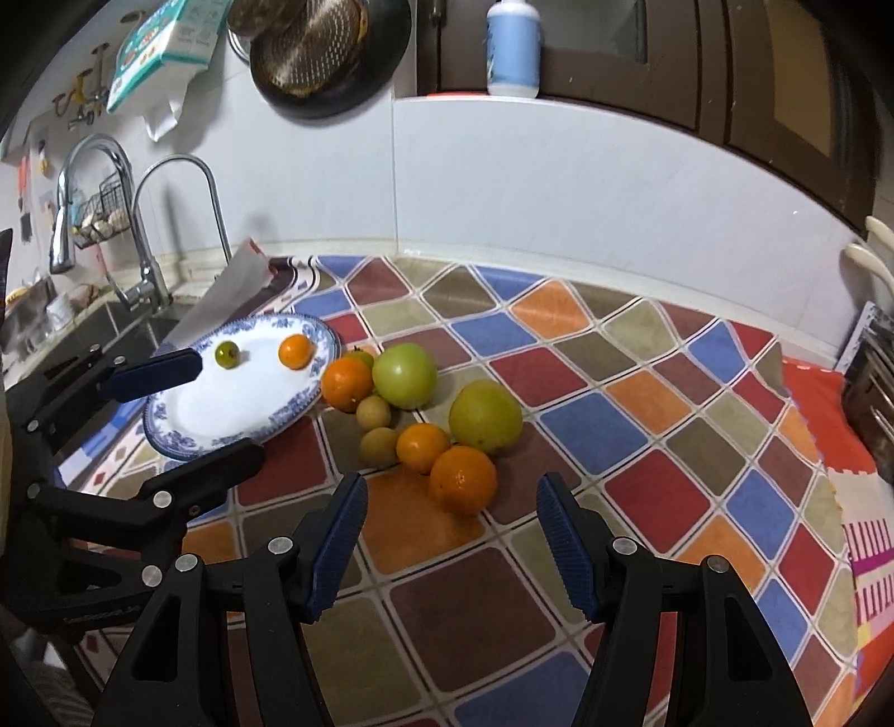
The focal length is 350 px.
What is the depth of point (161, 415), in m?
0.244
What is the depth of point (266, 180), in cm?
39.1
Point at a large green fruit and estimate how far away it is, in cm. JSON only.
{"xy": [485, 415], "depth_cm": 21.4}
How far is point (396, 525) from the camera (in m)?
0.197
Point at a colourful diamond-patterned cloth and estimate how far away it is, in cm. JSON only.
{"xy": [669, 420], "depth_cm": 26.2}
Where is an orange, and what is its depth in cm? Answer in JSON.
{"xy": [464, 473], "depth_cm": 18.8}
